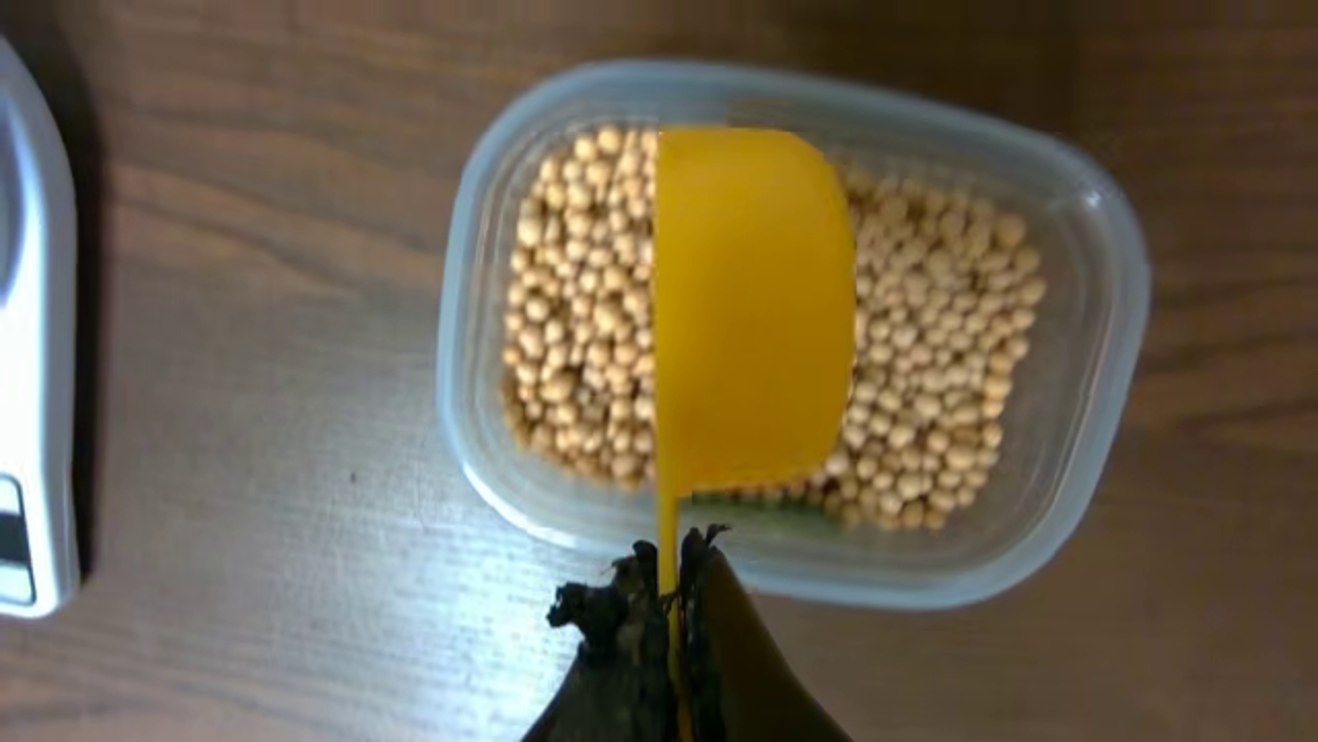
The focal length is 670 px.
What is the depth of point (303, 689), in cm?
26.2
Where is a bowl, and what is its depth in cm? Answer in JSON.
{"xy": [808, 559], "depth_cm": 17.2}
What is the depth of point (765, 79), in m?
0.146
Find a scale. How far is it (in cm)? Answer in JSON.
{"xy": [38, 254], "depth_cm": 20.9}
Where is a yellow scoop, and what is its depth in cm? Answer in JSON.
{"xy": [752, 229], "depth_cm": 9.7}
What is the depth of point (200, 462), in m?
0.245
